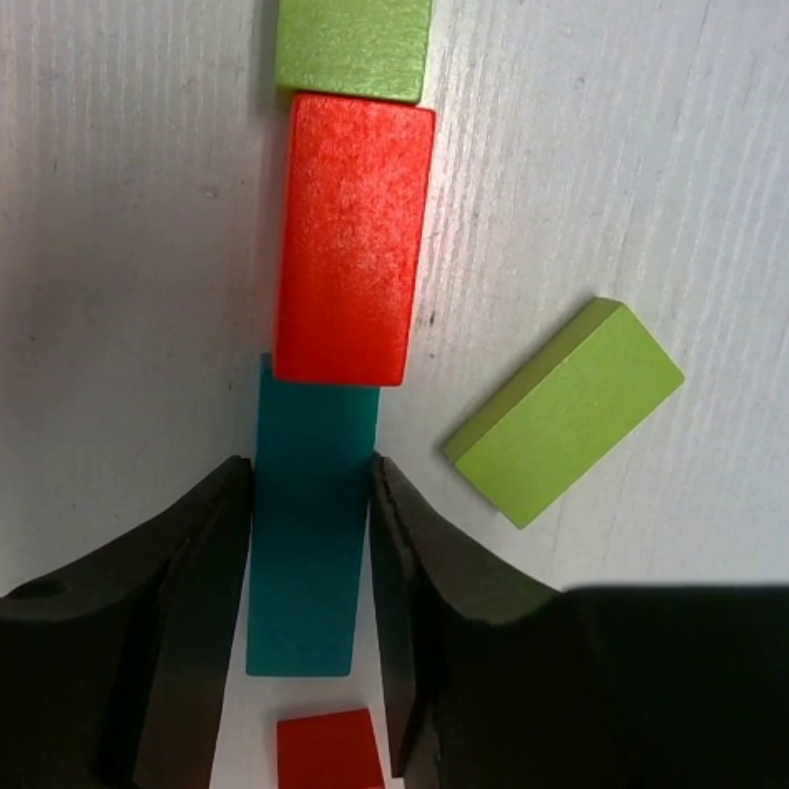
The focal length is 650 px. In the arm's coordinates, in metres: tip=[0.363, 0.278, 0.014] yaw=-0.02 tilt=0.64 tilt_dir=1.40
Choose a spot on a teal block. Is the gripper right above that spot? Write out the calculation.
Teal block: pixel (314, 427)
Where the gripper would land: (308, 472)
Gap right in the image ≈ 0.001 m
Gap up in the image ≈ 0.013 m
Image right, in the arm's axes = (cos(yaw), sin(yaw)) = (cos(-0.02), sin(-0.02)) = (1.000, -0.020)
Image up, in the arm's axes = (-sin(yaw), cos(yaw)) = (0.020, 1.000)
Move = gap right * image right + gap up * image up = 0.001 * (1.000, -0.020) + 0.013 * (0.020, 1.000) = (0.001, 0.013) m
New position = tip + move = (0.363, 0.278) + (0.001, 0.013) = (0.364, 0.291) m
Distance to move = sqrt(0.001^2 + 0.013^2) = 0.013 m
Lined up (within 0.02 m)? 0.013 < 0.02, so yes
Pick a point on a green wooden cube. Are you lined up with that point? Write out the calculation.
Green wooden cube: pixel (603, 374)
Where the gripper would land: (308, 472)
Gap right in the image ≈ 0.063 m
Gap up in the image ≈ 0.025 m
Image right, in the arm's axes = (cos(yaw), sin(yaw)) = (cos(-0.02), sin(-0.02)) = (1.000, -0.020)
Image up, in the arm's axes = (-sin(yaw), cos(yaw)) = (0.020, 1.000)
Move = gap right * image right + gap up * image up = 0.063 * (1.000, -0.020) + 0.025 * (0.020, 1.000) = (0.064, 0.024) m
New position = tip + move = (0.363, 0.278) + (0.064, 0.024) = (0.427, 0.302) m
Distance to move = sqrt(0.064^2 + 0.024^2) = 0.068 m
Lined up (within 0.02 m)? 0.068 >= 0.02, so no
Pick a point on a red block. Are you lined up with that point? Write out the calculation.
Red block: pixel (359, 150)
Where the gripper would land: (308, 472)
Gap right in the image ≈ 0.007 m
Gap up in the image ≈ 0.067 m
Image right, in the arm's axes = (cos(yaw), sin(yaw)) = (cos(-0.02), sin(-0.02)) = (1.000, -0.020)
Image up, in the arm's axes = (-sin(yaw), cos(yaw)) = (0.020, 1.000)
Move = gap right * image right + gap up * image up = 0.007 * (1.000, -0.020) + 0.067 * (0.020, 1.000) = (0.008, 0.067) m
New position = tip + move = (0.363, 0.278) + (0.008, 0.067) = (0.371, 0.345) m
Distance to move = sqrt(0.008^2 + 0.067^2) = 0.067 m
Lined up (within 0.02 m)? 0.067 >= 0.02, so no
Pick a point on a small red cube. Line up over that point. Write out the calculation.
Small red cube: pixel (326, 751)
Where the gripper would land: (308, 472)
Gap right in the image ≈ 0.004 m
Gap up in the image ≈ -0.072 m
Image right, in the arm's axes = (cos(yaw), sin(yaw)) = (cos(-0.02), sin(-0.02)) = (1.000, -0.020)
Image up, in the arm's axes = (-sin(yaw), cos(yaw)) = (0.020, 1.000)
Move = gap right * image right + gap up * image up = 0.004 * (1.000, -0.020) + (-0.072) * (0.020, 1.000) = (0.003, -0.072) m
New position = tip + move = (0.363, 0.278) + (0.003, -0.072) = (0.366, 0.206) m
Distance to move = sqrt(0.003^2 + (-0.072)^2) = 0.072 m
Lined up already (within 0.02 m)? 0.072 >= 0.02, so no
